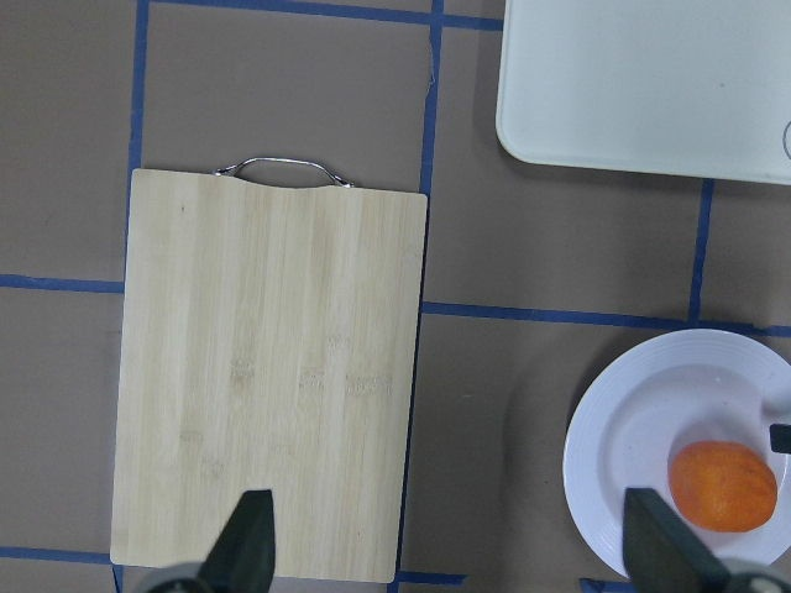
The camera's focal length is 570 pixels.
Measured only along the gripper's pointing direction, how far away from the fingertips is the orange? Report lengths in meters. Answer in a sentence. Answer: Ignoring sideways offset, the orange is ahead of the fingertips along the gripper's axis by 0.265 meters.
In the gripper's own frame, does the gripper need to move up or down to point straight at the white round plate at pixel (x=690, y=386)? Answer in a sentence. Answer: To aim directly at the white round plate at pixel (x=690, y=386), the end effector must shift, in its own frame, down.
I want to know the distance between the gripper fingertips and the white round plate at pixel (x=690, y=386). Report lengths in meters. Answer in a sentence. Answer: The gap from the gripper tips to the white round plate is around 0.402 meters.
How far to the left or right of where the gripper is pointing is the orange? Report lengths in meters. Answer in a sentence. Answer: Measured sideways from the fingers, the position of the orange is 0.236 meters to the right.
